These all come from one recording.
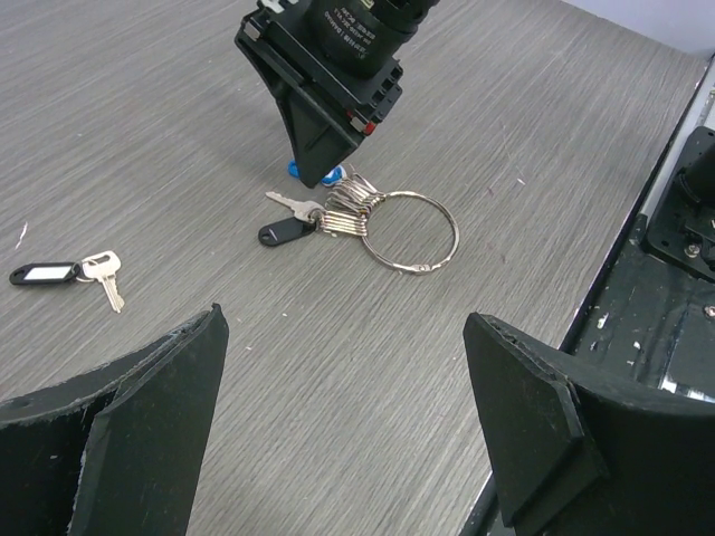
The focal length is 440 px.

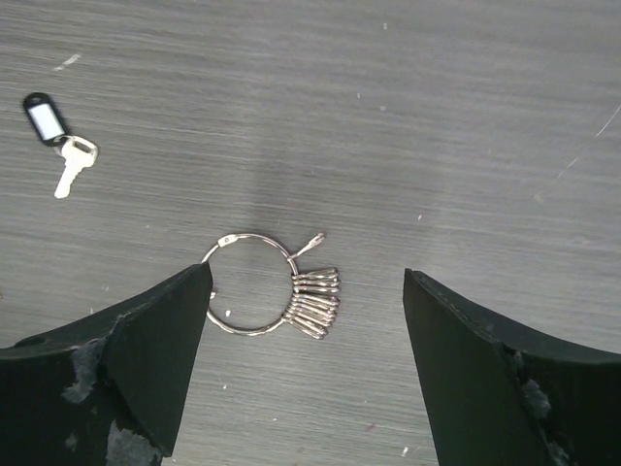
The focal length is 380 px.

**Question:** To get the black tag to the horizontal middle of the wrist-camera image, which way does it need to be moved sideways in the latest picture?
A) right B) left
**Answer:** A

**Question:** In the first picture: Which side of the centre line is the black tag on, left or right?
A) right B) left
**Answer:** B

